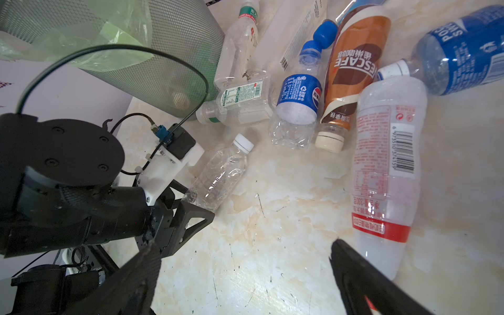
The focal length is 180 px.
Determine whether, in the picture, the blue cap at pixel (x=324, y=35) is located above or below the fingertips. Above.
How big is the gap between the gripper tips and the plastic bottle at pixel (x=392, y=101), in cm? About 18.6 cm.
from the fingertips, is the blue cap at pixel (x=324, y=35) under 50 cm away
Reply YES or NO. YES.
